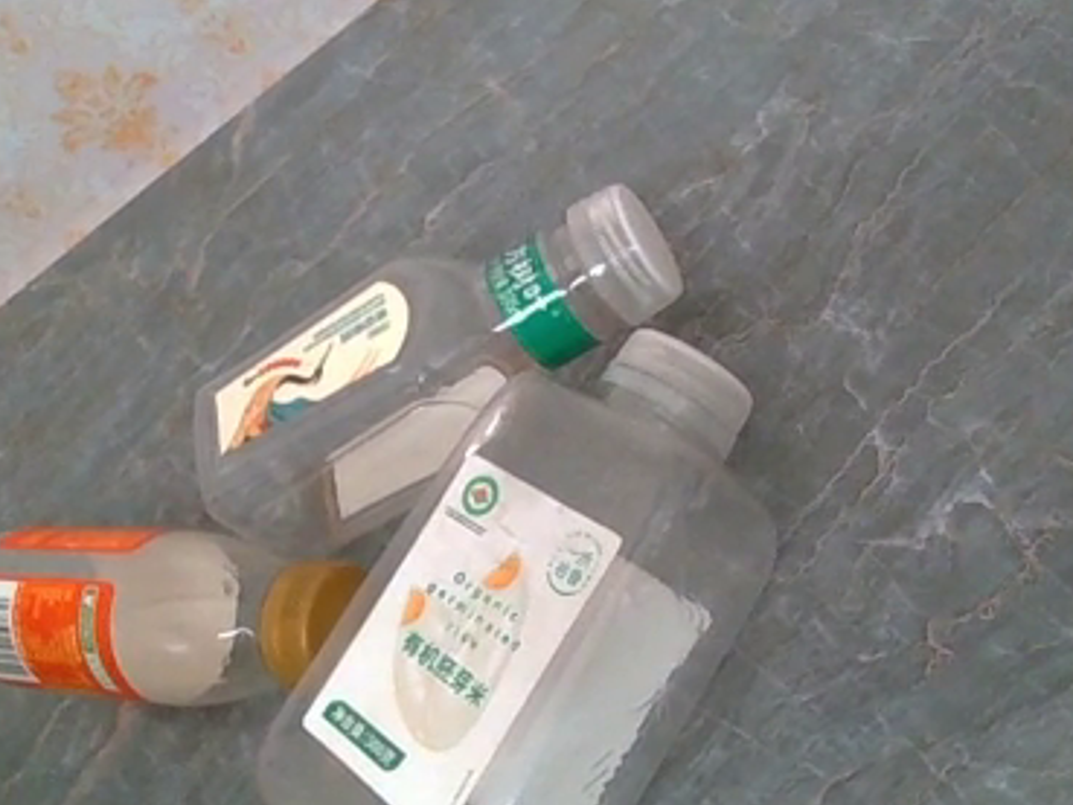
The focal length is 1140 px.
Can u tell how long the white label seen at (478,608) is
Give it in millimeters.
approximately 86 mm
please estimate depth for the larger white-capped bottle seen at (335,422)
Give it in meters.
approximately 0.342 m
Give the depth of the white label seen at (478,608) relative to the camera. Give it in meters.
approximately 0.292 m
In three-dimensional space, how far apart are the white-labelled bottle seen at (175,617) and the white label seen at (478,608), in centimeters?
approximately 12.2 cm
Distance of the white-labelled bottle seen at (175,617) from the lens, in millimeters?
approximately 357 mm
